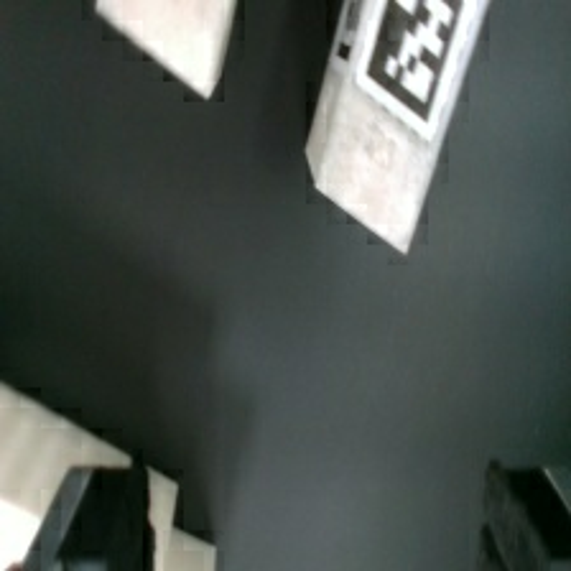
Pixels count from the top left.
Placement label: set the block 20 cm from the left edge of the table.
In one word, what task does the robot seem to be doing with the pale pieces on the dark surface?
Manipulation
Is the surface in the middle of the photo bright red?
No, it's dark grey.
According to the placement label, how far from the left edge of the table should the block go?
The block should go 20 cm from the left edge.
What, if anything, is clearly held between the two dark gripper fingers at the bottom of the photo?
Nothing is clearly held
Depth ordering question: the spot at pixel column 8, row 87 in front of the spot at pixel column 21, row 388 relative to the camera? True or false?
True.
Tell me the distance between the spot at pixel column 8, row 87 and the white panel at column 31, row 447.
7 centimeters.
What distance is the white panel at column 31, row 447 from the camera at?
14 centimeters.
